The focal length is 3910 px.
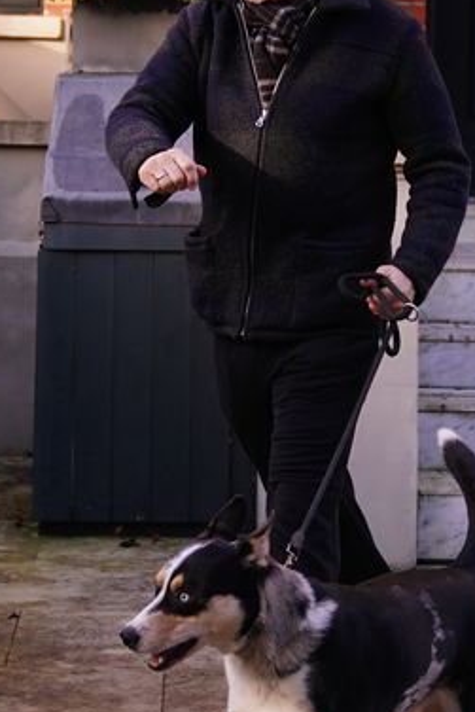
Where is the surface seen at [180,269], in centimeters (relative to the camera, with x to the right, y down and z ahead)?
(-20, -30, 1366)

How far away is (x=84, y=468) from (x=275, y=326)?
15.2 ft

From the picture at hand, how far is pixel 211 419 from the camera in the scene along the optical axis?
45.1 feet

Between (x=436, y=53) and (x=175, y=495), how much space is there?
3592 millimetres

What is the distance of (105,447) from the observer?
45.2ft

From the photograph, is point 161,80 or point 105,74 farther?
point 105,74

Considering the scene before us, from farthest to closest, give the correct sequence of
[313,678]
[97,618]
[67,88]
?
[67,88]
[97,618]
[313,678]

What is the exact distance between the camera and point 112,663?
37.4 feet

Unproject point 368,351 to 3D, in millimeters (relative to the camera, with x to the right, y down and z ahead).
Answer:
(310, -11, 9268)

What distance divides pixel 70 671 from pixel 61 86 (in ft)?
14.2

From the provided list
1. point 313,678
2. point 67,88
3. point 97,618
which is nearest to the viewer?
point 313,678

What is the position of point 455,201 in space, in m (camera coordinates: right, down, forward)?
(0.52, -0.37, 9.27)

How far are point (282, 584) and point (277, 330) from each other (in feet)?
4.14

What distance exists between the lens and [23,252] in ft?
52.8

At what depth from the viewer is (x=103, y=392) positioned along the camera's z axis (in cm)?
1375

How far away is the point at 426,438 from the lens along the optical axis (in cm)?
1370

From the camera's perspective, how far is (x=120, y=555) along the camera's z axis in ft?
44.2

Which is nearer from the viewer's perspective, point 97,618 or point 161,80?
point 161,80

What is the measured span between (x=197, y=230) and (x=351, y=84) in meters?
0.63

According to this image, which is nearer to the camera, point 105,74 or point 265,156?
point 265,156

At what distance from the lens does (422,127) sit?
9.15m

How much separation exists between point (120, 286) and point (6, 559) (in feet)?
3.45

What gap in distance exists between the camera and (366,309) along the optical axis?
30.2ft
